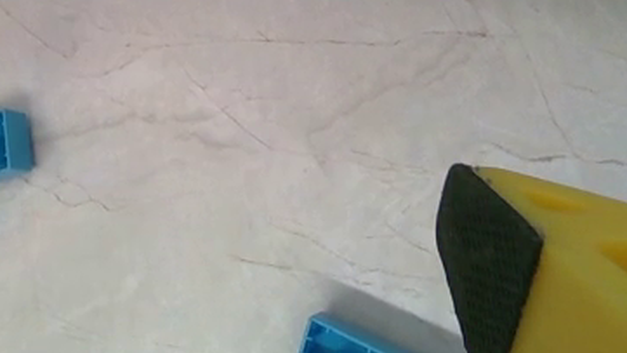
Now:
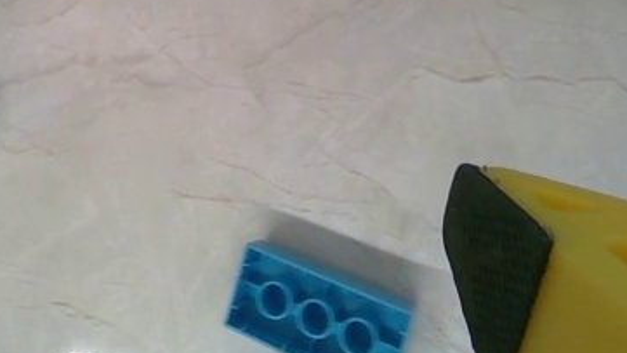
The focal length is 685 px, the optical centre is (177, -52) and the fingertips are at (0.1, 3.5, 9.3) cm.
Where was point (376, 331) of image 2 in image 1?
out of view
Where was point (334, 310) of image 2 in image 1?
out of view
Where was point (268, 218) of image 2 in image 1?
[329, 289]
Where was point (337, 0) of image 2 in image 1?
[401, 70]
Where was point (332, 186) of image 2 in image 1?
[396, 260]
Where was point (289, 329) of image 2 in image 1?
out of view
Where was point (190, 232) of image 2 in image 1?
[248, 298]
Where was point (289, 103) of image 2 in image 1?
[351, 172]
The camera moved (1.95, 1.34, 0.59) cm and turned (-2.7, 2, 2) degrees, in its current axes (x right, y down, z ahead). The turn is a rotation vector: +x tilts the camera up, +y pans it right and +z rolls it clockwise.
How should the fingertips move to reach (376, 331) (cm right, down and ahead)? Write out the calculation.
In image 1: out of view, so can't triangulate
Depth ≈ 23.8 cm
Right of the camera = (x - centre x) · depth / focal length = (376 - 177) · 23.8 / 685 = 6.9 cm
Down from the camera = (y - centre y) · depth / focal length = (331 - (-52)) · 23.8 / 685 = 13.3 cm
Offset = (right, down, depth) - fingertips = (6.9, 13.3, 23.8) - (0.1, 3.5, 9.3) = (6.8, 9.8, 14.5) cm
Would closing now pinch that exact spot? no
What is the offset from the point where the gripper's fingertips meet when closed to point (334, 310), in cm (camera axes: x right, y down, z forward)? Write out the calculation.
In image 1: out of view, so can't triangulate
Depth ≈ 24.7 cm
Right of the camera ≈ 5.7 cm
Down from the camera ≈ 13.2 cm
Offset = (right, down, depth) - fingertips = (5.7, 13.2, 24.7) - (0.1, 3.5, 9.3) = (5.6, 9.7, 15.4) cm
Would closing now pinch that exact spot? no
